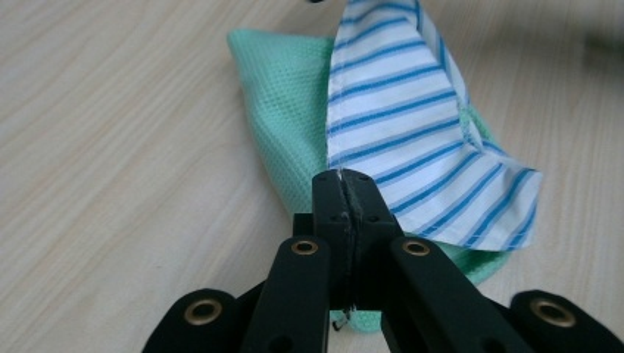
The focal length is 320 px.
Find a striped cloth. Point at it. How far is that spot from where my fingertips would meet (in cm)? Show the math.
Where the fingertips would meet: at (339, 197), depth ≈ 11.4 cm
Striped cloth: at (459, 191), depth ≈ 16.5 cm
Forward = object depth - fingertip depth = 16.5 - 11.4 = 5.1 cm
Right of the fingertips ≈ 6.7 cm
Down from the fingertips ≈ 0.0 cm
Straight-line distance = sqrt(forward^2 + right^2 + down^2) = sqrt(5.1^2 + 6.7^2 + 0.0^2) = 8.4 cm
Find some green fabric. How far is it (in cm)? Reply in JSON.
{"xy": [283, 62], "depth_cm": 16.8}
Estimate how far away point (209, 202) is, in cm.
16.4
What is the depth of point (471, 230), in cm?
15.5
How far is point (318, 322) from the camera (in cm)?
5.1
